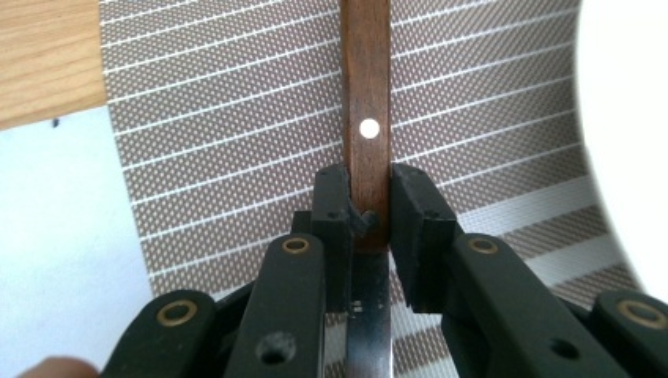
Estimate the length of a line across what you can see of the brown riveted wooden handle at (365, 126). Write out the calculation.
True span ≈ 1.3 cm
Edges: (344, 126), (389, 126)
Span in pixels = 389 - 344 = 45 px
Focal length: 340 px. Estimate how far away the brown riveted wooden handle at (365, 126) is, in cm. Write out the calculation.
Depth = focal length · true span / span in pixels = 340 · 1.3 / 45 = 9.8 cm
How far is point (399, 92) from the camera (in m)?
0.13
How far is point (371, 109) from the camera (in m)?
0.10
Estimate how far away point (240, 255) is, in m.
0.12
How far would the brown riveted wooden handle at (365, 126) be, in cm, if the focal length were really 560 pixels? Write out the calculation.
Depth = focal length · true span / span in pixels = 560 · 1.3 / 45 = 16.2 cm
